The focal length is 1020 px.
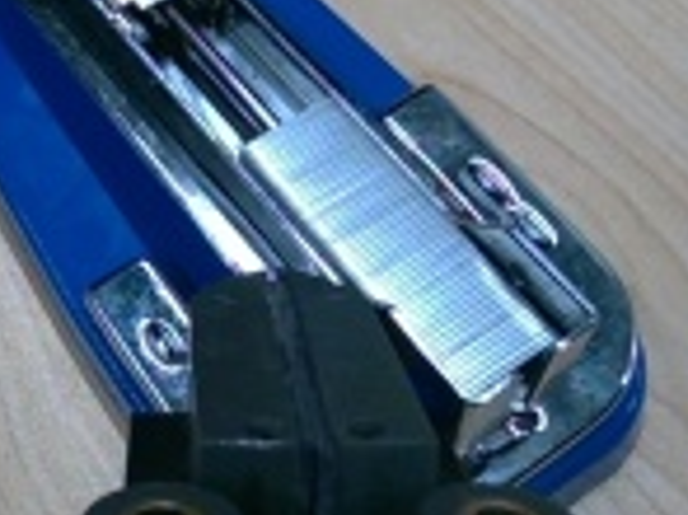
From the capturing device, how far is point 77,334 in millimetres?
125

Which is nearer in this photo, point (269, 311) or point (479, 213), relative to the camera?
point (269, 311)

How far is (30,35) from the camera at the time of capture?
135 millimetres

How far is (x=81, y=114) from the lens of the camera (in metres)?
0.131

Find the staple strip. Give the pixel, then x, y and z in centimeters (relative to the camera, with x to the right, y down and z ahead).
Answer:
(390,259), at (0.4, 0.0, 10.2)

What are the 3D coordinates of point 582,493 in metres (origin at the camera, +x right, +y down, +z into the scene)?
(0.028, 0.028, 0.126)

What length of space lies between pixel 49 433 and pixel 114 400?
0.010m

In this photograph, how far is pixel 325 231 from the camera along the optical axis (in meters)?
0.102

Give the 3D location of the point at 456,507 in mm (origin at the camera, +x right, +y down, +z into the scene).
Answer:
(8, 17, 72)

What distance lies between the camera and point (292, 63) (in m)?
0.121

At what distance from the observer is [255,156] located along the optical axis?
108 millimetres

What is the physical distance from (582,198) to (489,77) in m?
0.024

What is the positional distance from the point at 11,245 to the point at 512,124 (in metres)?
0.074

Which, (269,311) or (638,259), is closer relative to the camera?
(269,311)

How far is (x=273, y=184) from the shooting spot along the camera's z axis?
0.107m

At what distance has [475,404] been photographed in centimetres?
9.0

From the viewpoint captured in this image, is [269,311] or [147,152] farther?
[147,152]

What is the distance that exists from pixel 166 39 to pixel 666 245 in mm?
72
